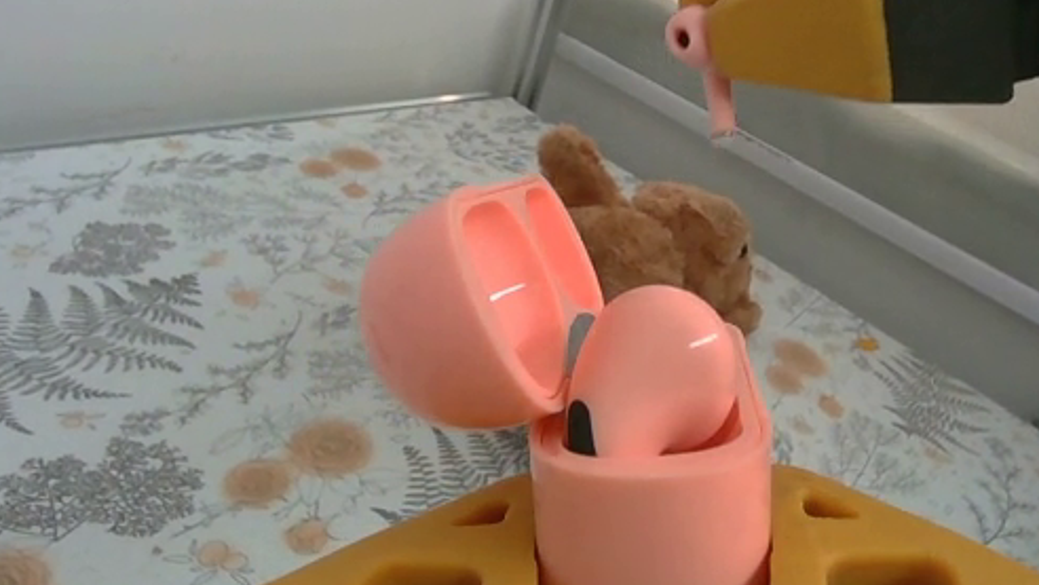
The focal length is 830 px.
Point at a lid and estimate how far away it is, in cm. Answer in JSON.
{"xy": [476, 290], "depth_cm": 6.6}
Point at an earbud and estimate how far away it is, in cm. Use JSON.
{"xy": [655, 370], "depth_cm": 6.9}
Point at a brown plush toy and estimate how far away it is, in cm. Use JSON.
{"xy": [683, 237], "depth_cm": 59.6}
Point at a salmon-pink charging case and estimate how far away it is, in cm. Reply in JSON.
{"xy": [655, 514], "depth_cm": 6.3}
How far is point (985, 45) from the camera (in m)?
0.178
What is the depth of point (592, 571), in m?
0.065
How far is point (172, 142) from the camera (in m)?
0.628
